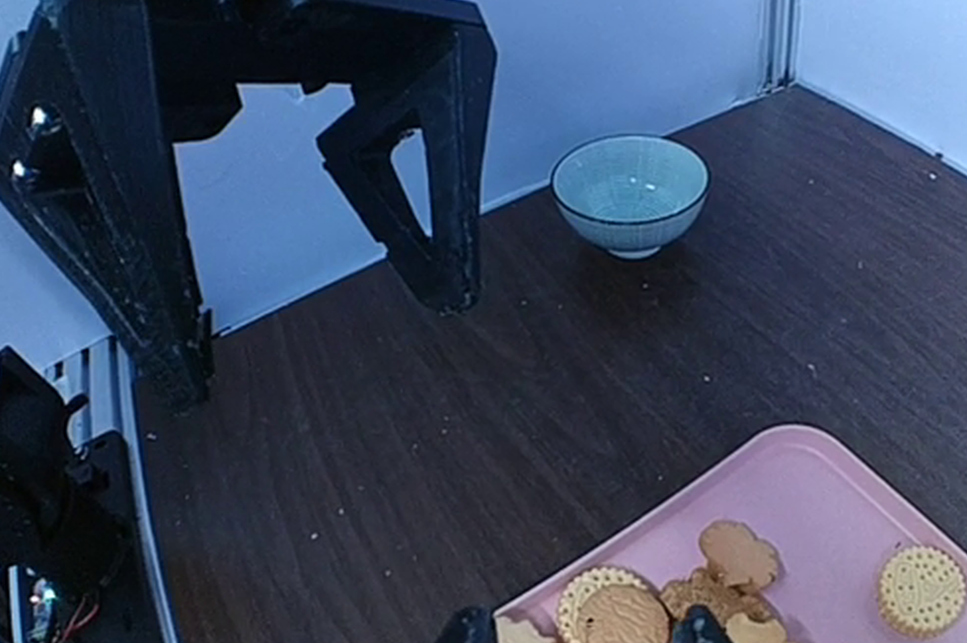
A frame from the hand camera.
**Question:** Pushing the small tan cookie seen at (924, 592) from its left side in the image, would it travel toward the edge or the middle of the photo?
**Answer:** the edge

**Question:** If someone said the camera shows the small tan cookie seen at (924, 592) on the gripper's right, would you disagree or agree?
**Answer:** agree

